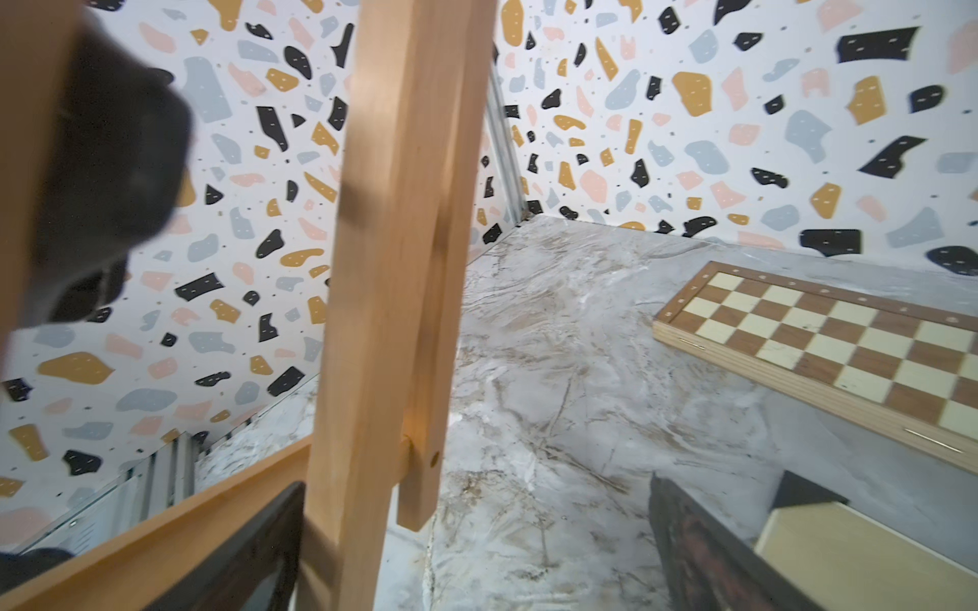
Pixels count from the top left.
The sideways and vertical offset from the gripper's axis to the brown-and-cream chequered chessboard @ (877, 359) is 31 cm right and 7 cm down.
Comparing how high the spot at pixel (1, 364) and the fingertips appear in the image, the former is higher.
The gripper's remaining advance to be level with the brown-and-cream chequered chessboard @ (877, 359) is 16 cm.
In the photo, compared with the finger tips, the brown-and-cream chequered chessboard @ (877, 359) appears higher.
